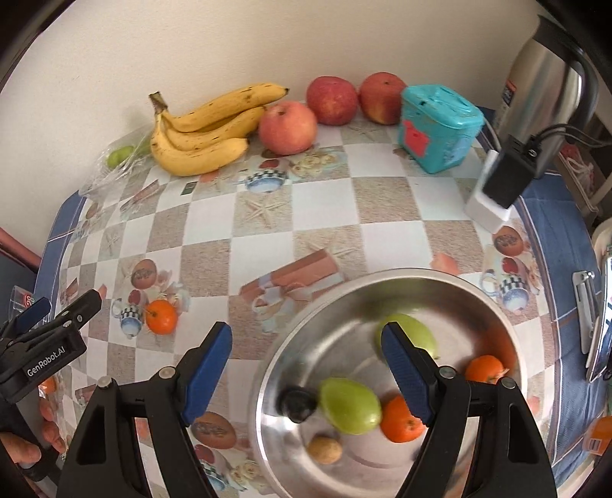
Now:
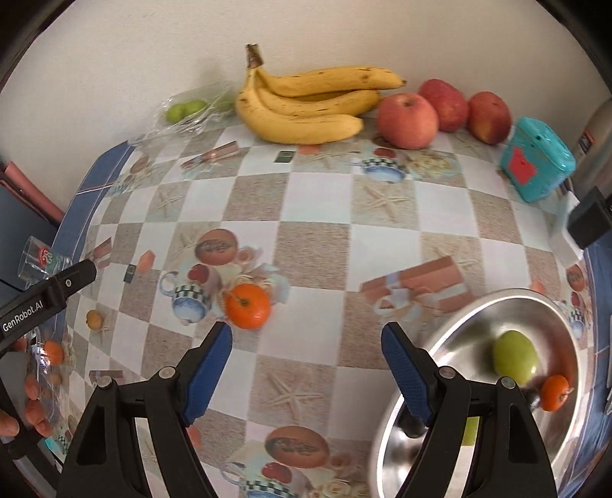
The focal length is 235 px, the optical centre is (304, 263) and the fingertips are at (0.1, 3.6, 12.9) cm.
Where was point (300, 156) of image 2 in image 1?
[200, 185]
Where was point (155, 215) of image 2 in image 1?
[104, 254]
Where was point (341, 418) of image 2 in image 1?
[238, 404]
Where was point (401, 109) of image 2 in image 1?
[272, 120]
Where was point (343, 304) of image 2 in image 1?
[227, 306]
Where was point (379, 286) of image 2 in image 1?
[254, 287]
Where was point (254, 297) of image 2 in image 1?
[161, 309]
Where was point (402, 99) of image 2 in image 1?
[277, 109]
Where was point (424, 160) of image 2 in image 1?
[306, 161]
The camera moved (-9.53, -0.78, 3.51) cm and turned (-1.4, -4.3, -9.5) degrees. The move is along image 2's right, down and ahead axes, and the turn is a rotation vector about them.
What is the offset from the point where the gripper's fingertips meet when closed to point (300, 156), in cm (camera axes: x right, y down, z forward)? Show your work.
In image 1: (200, 185)
Lens distortion: too large to triangulate
Estimated depth ≈ 25.4 cm
Right of the camera ≈ -0.5 cm
Down from the camera ≈ -12.4 cm
Offset = (right, down, depth) − fingertips = (-0.5, -12.4, 25.4) − (0.1, 3.6, 12.9) = (-0.6, -16.0, 12.5) cm
Between the fingers? no
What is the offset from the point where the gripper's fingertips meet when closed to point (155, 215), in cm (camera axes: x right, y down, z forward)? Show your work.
In image 1: (104, 254)
Lens distortion: too large to triangulate
Estimated depth ≈ 26.4 cm
Right of the camera ≈ -19.9 cm
Down from the camera ≈ -6.4 cm
Offset = (right, down, depth) − fingertips = (-19.9, -6.4, 26.4) − (0.1, 3.6, 12.9) = (-20.0, -10.0, 13.5) cm
Between the fingers? no
